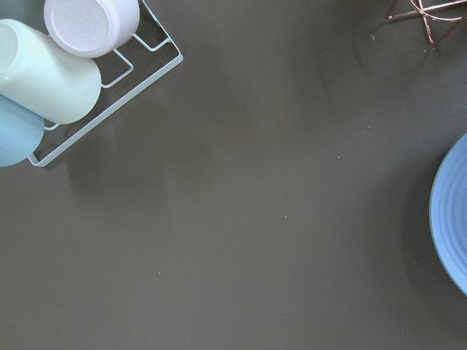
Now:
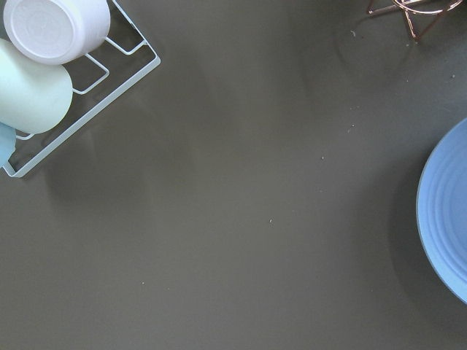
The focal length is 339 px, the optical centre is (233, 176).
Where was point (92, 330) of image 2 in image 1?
[107, 317]
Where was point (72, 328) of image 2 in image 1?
[88, 314]
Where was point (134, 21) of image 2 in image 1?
[159, 19]
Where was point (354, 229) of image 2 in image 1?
[367, 228]
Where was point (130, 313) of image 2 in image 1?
[146, 301]
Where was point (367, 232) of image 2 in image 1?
[379, 231]
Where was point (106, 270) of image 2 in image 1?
[123, 259]
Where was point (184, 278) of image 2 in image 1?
[199, 270]
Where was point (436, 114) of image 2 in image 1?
[451, 118]
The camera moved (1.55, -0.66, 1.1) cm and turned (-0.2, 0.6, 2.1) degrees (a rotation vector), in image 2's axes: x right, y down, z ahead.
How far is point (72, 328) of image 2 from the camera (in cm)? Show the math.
In image 1: (88, 314)
Lens distortion: small
Without the rotation = (88, 314) rotated by (0.2, -0.6, -2.1) degrees = (89, 319)
Disparity in x = 89 - 72 = 17 px
Pixels from centre = 89 - 233 = -144 px
Depth = (focal length * move right - pixels from centre * move ahead) / disparity = (339 * 1.55 - (-144) * 1.1) / 17 = (525.45 - (-158.4)) / 17 = 683.85 / 17 = 40.2 cm
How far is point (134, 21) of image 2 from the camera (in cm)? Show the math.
In image 1: (159, 19)
Lens distortion: small
Without the rotation = (159, 19) rotated by (0.2, -0.6, -2.1) degrees = (149, 20)
Disparity in x = 149 - 134 = 15 px
Pixels from centre = 149 - 233 = -84 px
Depth = (focal length * move right - pixels from centre * move ahead) / disparity = (339 * 1.55 - (-84) * 1.1) / 15 = (525.45 - (-92.4)) / 15 = 617.85 / 15 = 41.2 cm
